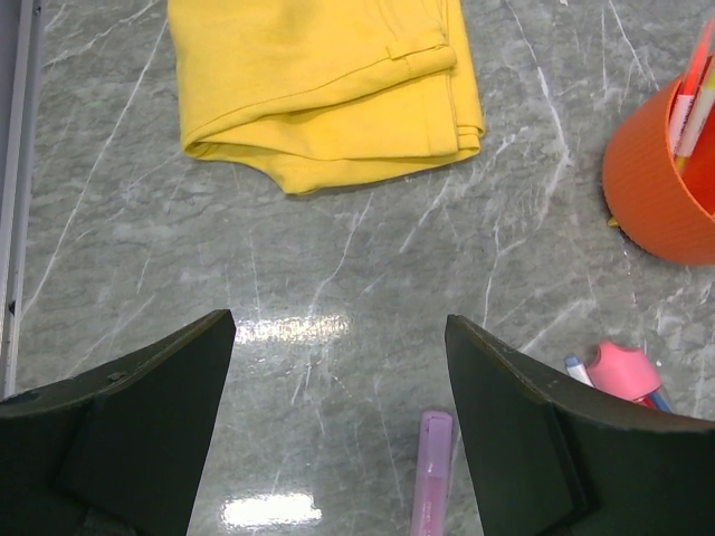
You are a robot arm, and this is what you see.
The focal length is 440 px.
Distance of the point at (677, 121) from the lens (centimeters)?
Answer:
30.5 cm
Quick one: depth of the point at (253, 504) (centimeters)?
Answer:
32.3 cm
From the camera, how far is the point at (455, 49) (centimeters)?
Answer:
39.8 cm
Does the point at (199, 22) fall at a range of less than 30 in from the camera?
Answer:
yes
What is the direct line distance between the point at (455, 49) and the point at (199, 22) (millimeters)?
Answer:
225 mm
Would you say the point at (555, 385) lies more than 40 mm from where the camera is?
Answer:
yes
